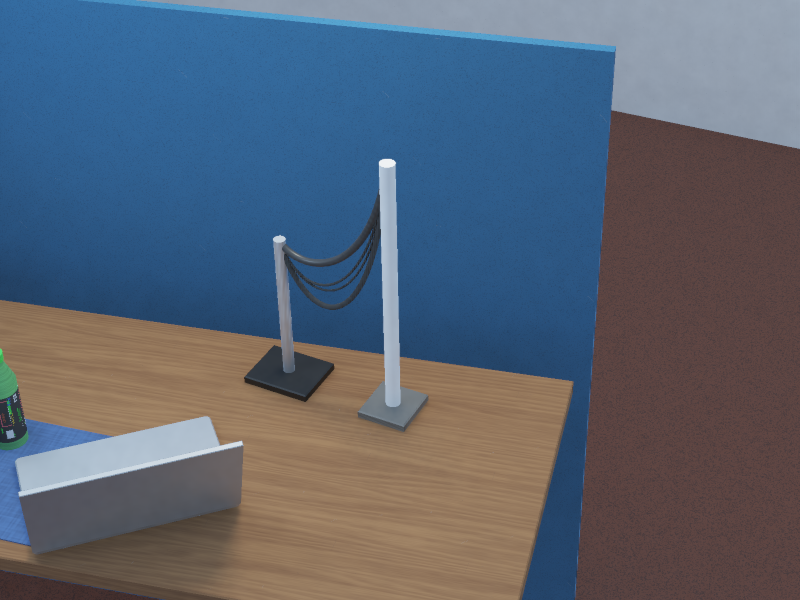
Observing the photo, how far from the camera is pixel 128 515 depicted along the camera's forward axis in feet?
7.052

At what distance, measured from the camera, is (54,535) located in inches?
83.87

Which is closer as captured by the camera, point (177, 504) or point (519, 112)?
point (177, 504)

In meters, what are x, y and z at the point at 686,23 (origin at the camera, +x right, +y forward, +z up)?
(0.895, 4.749, 0.864)

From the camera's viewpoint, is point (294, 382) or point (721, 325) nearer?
point (294, 382)

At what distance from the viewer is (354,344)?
275.6 centimetres

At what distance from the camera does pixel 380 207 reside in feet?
7.168

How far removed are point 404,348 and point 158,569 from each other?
74.7 cm

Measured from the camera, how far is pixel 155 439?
2343 mm

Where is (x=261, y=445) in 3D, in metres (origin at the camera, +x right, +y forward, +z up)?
(-0.214, 2.349, -0.225)

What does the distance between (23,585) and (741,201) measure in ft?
7.896

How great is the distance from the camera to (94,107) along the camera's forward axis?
2.592 m

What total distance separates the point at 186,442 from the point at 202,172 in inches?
20.46

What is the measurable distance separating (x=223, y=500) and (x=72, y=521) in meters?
0.221

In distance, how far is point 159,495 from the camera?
212.6 cm

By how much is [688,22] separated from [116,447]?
2.967 m

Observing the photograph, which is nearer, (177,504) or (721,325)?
(177,504)

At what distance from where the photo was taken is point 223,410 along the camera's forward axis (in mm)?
2419

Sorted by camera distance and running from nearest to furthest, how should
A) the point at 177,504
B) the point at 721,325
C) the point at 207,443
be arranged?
the point at 177,504
the point at 207,443
the point at 721,325

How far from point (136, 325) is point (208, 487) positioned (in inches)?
21.04

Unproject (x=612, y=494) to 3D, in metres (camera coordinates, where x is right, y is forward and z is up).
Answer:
(0.497, 3.557, -0.455)

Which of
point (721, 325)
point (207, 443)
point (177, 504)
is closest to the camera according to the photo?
point (177, 504)

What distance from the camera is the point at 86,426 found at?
7.850 ft
